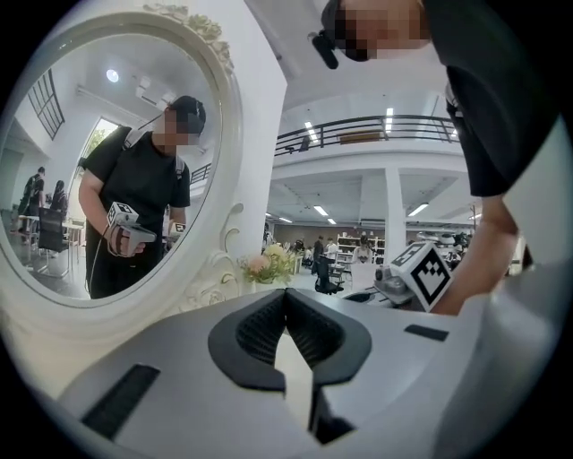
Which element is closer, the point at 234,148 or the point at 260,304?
the point at 260,304

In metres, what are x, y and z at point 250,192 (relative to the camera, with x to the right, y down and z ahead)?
(-0.104, -0.105, 0.382)

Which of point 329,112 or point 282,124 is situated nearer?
point 329,112

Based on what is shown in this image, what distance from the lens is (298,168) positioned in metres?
2.498

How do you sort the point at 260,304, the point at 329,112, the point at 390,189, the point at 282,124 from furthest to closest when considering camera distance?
the point at 282,124
the point at 329,112
the point at 390,189
the point at 260,304

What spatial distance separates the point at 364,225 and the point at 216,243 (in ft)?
15.972

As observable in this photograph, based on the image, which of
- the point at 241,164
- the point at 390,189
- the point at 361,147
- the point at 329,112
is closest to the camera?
the point at 241,164

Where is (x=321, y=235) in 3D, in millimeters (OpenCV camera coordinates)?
(1203, 242, 4407)

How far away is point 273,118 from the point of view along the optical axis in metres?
0.486

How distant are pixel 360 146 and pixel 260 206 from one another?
2388 mm

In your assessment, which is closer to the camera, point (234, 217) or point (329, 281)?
point (234, 217)

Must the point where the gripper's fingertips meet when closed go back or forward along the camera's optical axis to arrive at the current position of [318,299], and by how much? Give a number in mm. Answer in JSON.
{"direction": "back", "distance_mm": 25}

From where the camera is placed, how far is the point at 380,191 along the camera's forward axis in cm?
265.0

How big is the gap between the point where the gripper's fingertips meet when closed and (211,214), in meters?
0.219

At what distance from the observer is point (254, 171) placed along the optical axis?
39.6 centimetres

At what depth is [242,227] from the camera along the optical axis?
354mm

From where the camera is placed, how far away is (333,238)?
4314mm

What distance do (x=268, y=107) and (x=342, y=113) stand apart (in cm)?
425.3

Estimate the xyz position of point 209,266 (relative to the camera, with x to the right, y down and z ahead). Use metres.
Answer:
(-0.157, 0.080, 0.253)

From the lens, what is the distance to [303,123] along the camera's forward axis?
3.578m

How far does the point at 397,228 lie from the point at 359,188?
1592mm

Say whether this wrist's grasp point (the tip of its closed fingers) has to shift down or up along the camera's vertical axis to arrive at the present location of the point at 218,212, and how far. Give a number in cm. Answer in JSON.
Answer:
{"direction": "up", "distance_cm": 8.4}

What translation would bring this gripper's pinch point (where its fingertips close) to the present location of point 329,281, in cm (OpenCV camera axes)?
(96.2, 113.8, 273.0)

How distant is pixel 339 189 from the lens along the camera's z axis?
122.16 inches

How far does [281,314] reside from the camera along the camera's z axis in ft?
0.310

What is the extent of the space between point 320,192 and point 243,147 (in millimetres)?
3358

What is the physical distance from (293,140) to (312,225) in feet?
8.456
